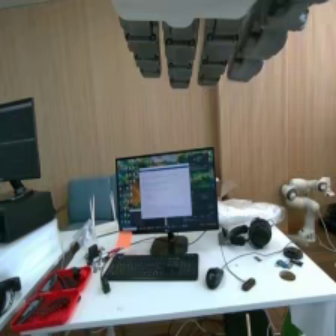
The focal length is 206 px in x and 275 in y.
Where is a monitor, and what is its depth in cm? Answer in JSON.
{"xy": [167, 191], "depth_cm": 109.9}
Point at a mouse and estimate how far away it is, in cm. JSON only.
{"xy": [215, 278], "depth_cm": 83.2}
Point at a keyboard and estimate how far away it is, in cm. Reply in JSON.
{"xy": [153, 266], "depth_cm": 98.2}
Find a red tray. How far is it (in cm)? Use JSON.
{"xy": [51, 308], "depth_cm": 81.1}
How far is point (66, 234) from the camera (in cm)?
152.5
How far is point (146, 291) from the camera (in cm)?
85.9
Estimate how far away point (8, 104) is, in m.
1.115
